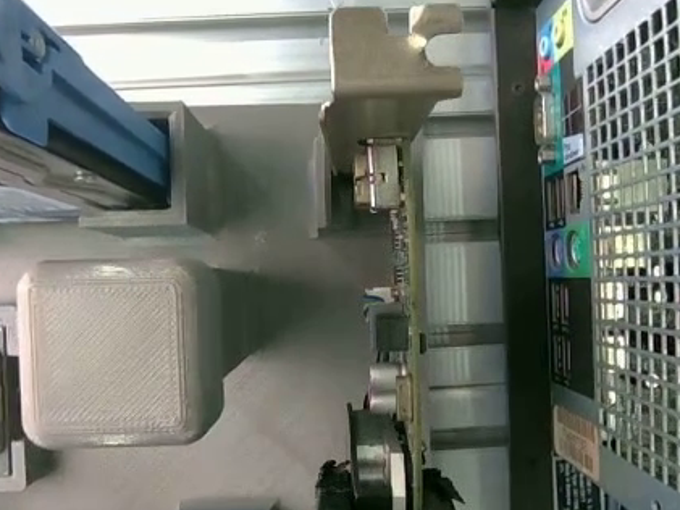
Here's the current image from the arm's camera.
Q1. Of the spot at pixel x=325, y=196 and the spot at pixel x=663, y=246, is the latter farther from the camera? True or false?
A1. false

Q2. Work out how far the spot at pixel x=490, y=331 is from the camera's viewpoint. Measure in centimeters. Number only.
A2. 24.2

Q3. Please report the distance between the lens and the spot at pixel x=204, y=150. Measure in centimeters. Number only.
A3. 22.7

Q4. Is it the case that the spot at pixel x=388, y=441 is closer to the camera than the spot at pixel x=548, y=283? True or false?
A4. true

Q5. How far away from the viewer does the spot at pixel x=247, y=464 sit (centimeters)? Number only.
A5. 23.7

Q6. Measure how far the spot at pixel x=204, y=150 and the spot at pixel x=548, y=283 are from each other. Measure in centimeters. Number only.
A6. 12.9

